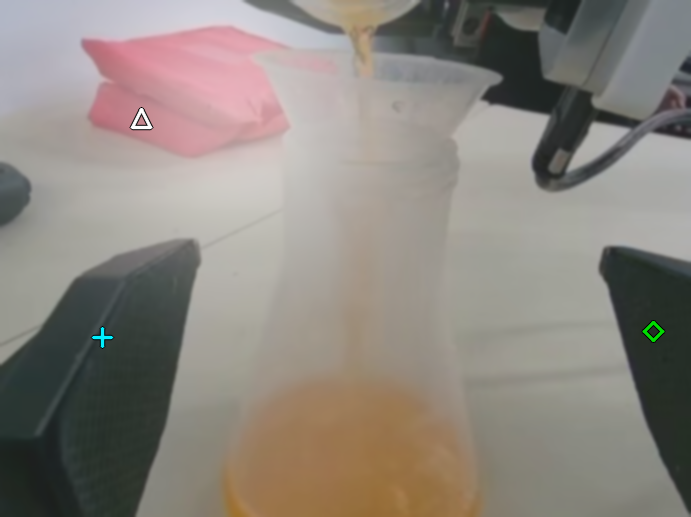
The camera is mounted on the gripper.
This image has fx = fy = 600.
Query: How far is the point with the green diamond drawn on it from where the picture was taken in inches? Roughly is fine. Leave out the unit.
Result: 3
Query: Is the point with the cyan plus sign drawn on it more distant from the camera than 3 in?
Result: No.
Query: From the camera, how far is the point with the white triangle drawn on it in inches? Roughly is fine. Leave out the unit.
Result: 23
